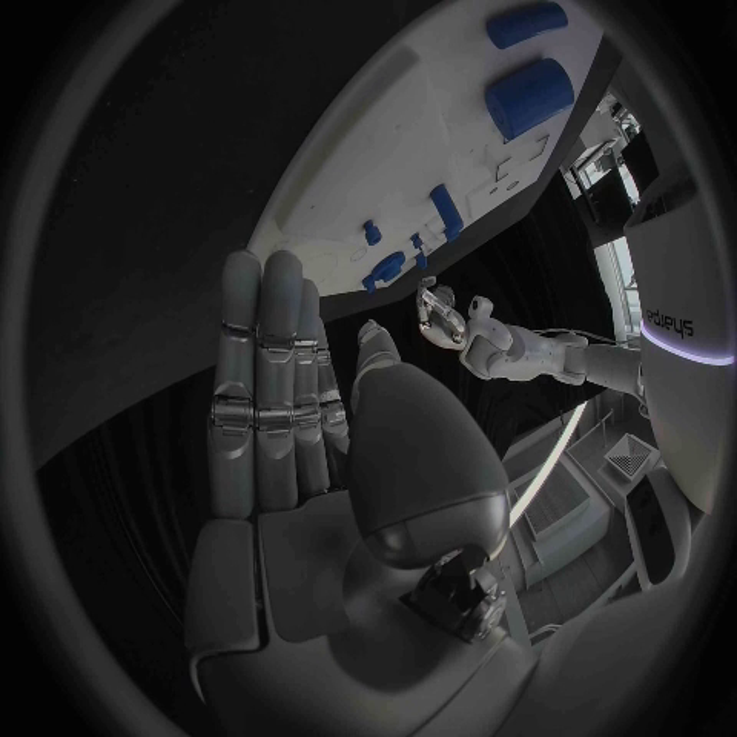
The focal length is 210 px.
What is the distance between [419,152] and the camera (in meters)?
0.10

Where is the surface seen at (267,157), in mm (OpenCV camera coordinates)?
(-51, -90, 81)

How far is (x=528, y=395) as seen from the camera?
1.26m

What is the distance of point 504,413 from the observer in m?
1.35

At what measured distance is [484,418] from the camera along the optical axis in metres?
1.37

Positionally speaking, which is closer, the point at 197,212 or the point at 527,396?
the point at 197,212

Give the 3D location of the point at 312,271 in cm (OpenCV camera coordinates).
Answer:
(-5.6, -8.4, 21.0)

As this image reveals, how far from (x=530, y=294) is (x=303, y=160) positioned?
1882 mm

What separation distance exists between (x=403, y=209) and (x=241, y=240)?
0.14 meters

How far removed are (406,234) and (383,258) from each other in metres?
0.05

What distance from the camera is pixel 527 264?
1.23 m

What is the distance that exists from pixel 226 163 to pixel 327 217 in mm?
70

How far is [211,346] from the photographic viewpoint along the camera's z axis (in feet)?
0.71

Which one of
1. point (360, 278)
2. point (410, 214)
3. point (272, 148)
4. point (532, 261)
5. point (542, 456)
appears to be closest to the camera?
point (272, 148)

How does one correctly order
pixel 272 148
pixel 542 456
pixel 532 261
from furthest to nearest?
pixel 542 456 → pixel 532 261 → pixel 272 148

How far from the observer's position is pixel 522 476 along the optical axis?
1.71 meters

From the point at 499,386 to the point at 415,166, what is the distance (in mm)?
1542

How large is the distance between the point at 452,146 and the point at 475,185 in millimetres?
110

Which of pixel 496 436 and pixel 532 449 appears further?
pixel 532 449

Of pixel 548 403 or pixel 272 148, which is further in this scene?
pixel 548 403

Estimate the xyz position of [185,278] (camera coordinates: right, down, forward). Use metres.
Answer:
(-0.128, -0.051, 0.109)

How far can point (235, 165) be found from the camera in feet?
0.24

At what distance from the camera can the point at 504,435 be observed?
4.549 feet
